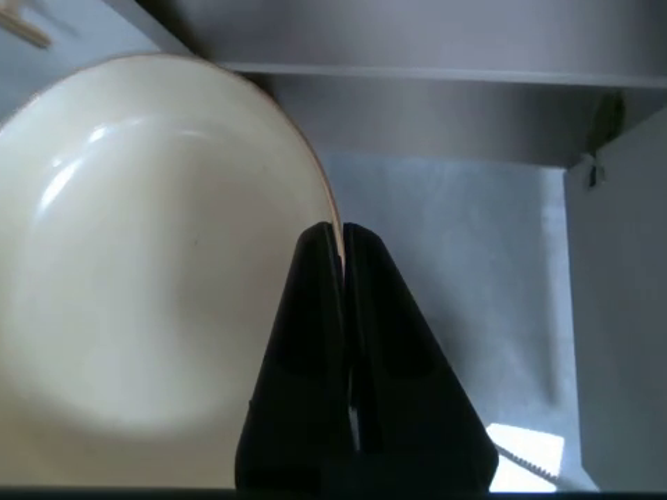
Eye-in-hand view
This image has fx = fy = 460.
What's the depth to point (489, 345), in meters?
Roughly 0.787 meters.

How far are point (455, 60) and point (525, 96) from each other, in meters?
Looks like 0.340 meters.

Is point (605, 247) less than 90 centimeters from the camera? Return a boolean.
true

